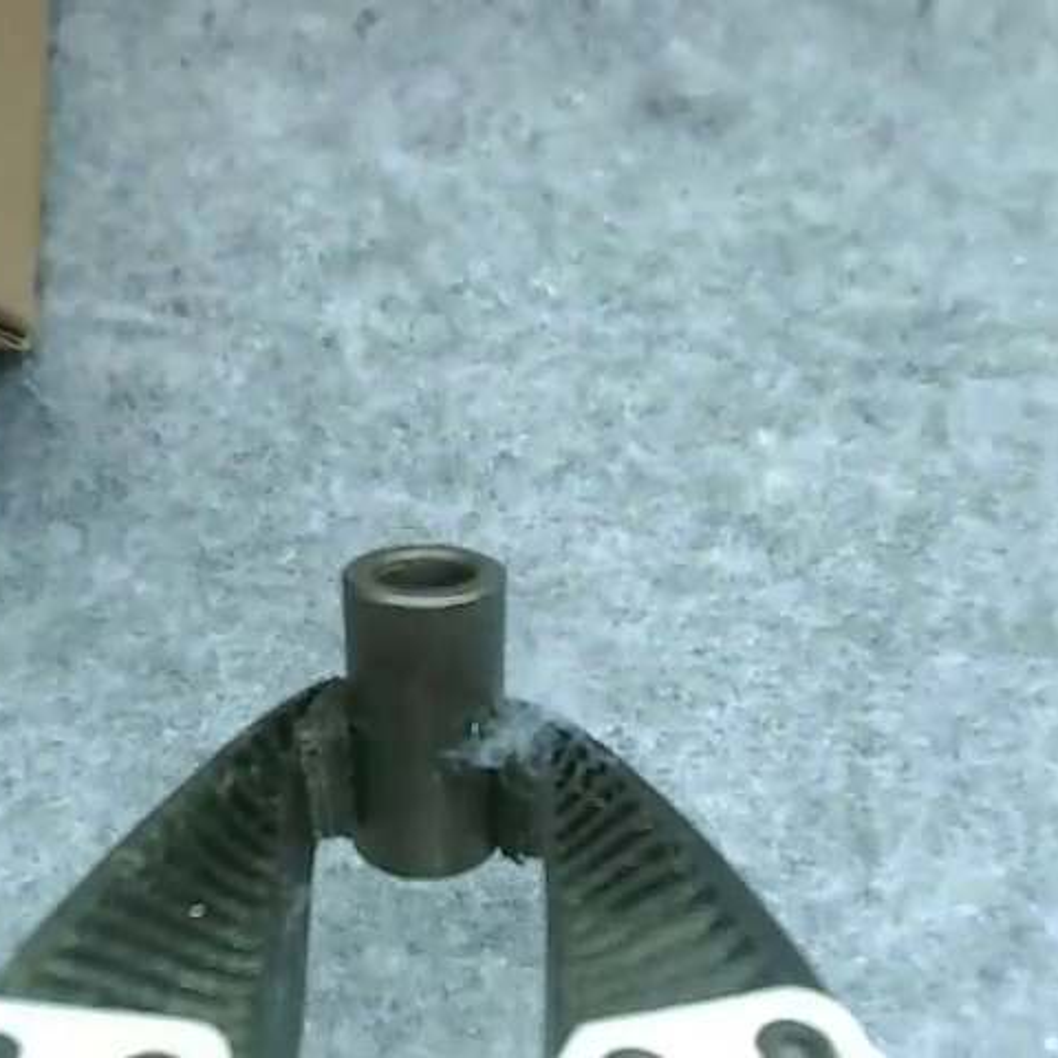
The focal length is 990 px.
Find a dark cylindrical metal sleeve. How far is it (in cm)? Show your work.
Position in the image: (426, 607)
Edge pixels: (424, 547), (424, 876)
Apparent size = 876 - 547 = 329 px
Physical size ~ 3.7 cm
Distance from the camera = focal length * physical size / apparent size = 990 * 3.7 / 329 = 11.1 cm
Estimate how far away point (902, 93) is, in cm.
15.9
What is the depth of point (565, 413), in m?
0.157
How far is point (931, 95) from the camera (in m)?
0.159
